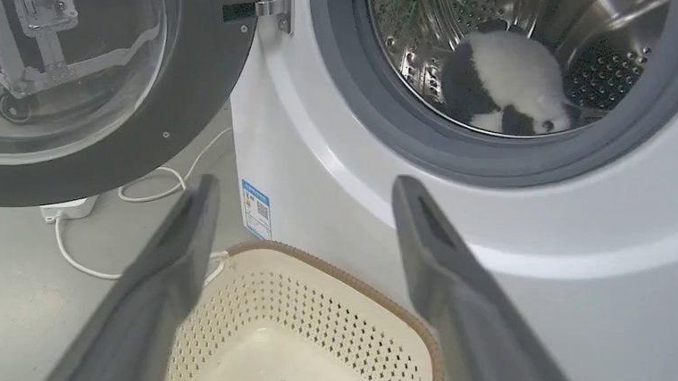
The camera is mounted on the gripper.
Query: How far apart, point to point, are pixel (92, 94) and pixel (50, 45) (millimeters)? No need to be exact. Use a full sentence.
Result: Going straight from pixel (92, 94) to pixel (50, 45) covers 53 millimeters.
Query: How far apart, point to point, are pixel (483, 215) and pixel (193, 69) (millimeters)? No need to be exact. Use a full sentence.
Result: Going straight from pixel (483, 215) to pixel (193, 69) covers 335 millimeters.
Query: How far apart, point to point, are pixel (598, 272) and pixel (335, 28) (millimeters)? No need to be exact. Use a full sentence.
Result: Going straight from pixel (598, 272) to pixel (335, 28) covers 330 millimeters.
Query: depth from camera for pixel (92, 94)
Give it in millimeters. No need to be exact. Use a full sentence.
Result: The range from the camera to pixel (92, 94) is 370 millimeters.
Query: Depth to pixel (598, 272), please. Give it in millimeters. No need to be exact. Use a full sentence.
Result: The camera sees pixel (598, 272) at a depth of 369 millimeters.
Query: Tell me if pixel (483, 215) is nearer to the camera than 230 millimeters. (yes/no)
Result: no
